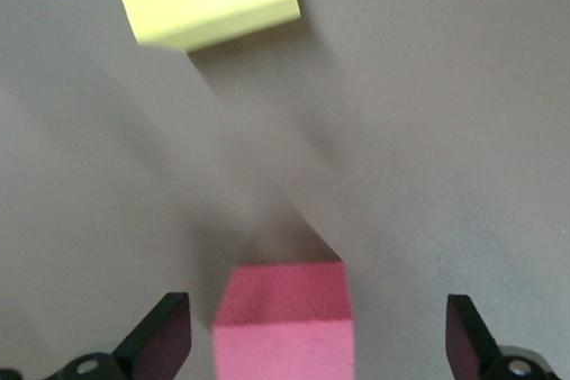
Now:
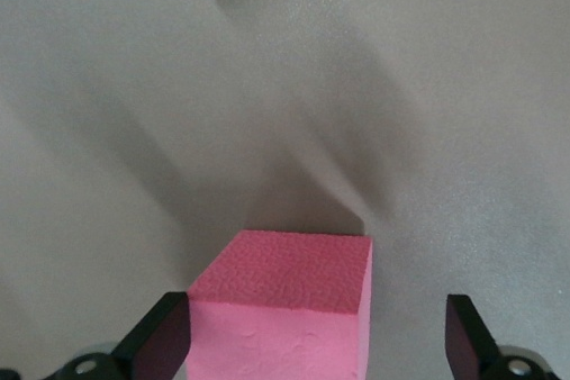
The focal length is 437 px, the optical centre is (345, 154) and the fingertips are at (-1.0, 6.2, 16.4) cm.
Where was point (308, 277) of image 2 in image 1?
[306, 297]
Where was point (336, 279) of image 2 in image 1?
[328, 296]
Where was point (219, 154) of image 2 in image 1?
[215, 205]
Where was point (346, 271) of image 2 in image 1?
[333, 290]
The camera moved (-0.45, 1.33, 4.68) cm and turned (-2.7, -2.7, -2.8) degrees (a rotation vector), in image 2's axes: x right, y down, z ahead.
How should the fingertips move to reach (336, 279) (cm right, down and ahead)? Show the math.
In image 1: (328, 296)
Lens distortion: small
Without the rotation = (328, 296) rotated by (2.7, 2.7, 2.8) degrees = (342, 273)
Parallax in x = 342 - 336 = 6 px, too small to triangulate
Depth ≈ 16.0 cm
Right of the camera = (x - centre x) * depth / focal length = (336 - 345) * 16.0 / 437 = -0.3 cm
Down from the camera = (y - centre y) * depth / focal length = (279 - 154) * 16.0 / 437 = 4.6 cm
From the fingertips = (right, down, depth) - fingertips = (-0.3, 4.6, 16.0) - (-1.0, 6.2, 16.4) = (0.7, -1.6, -0.4) cm
Between the fingers? maybe
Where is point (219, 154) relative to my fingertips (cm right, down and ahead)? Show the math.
In image 1: (215, 205)
Lens distortion: small
Without the rotation = (215, 205) rotated by (2.7, 2.7, 2.8) degrees = (236, 178)
Parallax in y = 178 - 154 = 24 px
Pixels from centre = 178 - 154 = 24 px
Depth = (focal length * move down - pixels from centre * move ahead) / parallax = (437 * 1.33 - 24 * 4.68) / 24 = (581.21 - 112.32) / 24 = 468.89 / 24 = 19.5 cm
Right of the camera = (x - centre x) * depth / focal length = (219 - 345) * 19.5 / 437 = -5.6 cm
Down from the camera = (y - centre y) * depth / focal length = (154 - 154) * 19.5 / 437 = 0.0 cm
From the fingertips = (right, down, depth) - fingertips = (-5.6, 0.0, 19.5) - (-1.0, 6.2, 16.4) = (-4.6, -6.2, 3.1) cm
Between the fingers? no
